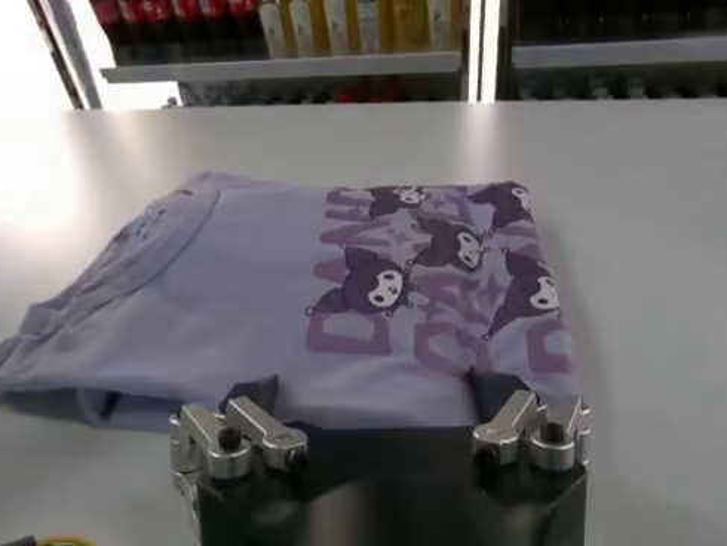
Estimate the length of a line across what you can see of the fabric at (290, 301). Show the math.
Real size: about 27.9 cm
Edge pixels: (49, 301), (557, 301)
Size in the image = 557 - 49 = 508 px
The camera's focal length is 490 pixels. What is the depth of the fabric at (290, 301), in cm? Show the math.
Distance = focal length * real size / size in the image = 490 * 27.9 / 508 = 26.9 cm
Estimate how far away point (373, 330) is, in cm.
23.4
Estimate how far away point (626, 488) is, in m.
0.186
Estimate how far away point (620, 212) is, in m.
0.335
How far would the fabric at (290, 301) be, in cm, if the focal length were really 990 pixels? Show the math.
Distance = focal length * real size / size in the image = 990 * 27.9 / 508 = 54.4 cm
